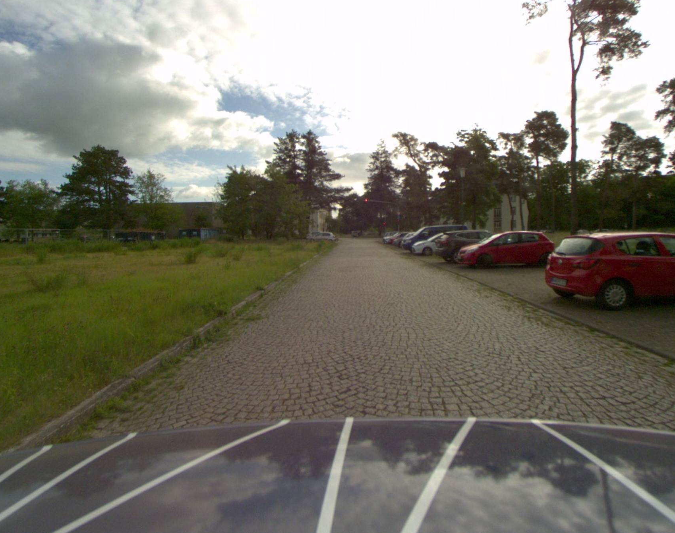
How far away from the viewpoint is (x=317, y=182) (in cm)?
7139

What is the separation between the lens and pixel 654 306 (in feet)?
21.8

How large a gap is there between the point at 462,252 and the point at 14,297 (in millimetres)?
14537

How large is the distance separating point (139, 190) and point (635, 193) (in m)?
90.4

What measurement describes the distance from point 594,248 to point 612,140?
81181 mm

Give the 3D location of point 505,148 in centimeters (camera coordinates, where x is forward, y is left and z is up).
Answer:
(7137, -3469, 2429)

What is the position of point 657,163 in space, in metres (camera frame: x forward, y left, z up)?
(56.97, -53.39, 17.07)

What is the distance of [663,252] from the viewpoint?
667cm

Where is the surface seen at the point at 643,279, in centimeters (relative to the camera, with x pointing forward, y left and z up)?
(653, -568, -23)

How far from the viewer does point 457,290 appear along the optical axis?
10258 mm

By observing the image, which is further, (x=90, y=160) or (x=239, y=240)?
(x=90, y=160)

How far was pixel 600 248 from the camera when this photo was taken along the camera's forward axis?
678 cm

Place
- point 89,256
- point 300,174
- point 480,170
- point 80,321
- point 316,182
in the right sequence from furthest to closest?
point 316,182 → point 300,174 → point 480,170 → point 89,256 → point 80,321

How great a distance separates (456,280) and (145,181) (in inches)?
2857

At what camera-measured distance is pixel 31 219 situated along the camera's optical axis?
236ft

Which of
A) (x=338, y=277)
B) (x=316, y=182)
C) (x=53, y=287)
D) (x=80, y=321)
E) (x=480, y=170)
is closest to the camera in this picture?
(x=80, y=321)

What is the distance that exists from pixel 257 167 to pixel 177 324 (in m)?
43.9

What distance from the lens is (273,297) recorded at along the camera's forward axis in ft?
32.3

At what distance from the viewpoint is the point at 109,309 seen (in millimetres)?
7388

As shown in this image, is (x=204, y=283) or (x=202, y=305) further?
(x=204, y=283)

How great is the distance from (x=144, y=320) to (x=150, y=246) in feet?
81.9

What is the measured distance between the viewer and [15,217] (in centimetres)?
7219

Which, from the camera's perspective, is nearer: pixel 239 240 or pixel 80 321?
pixel 80 321
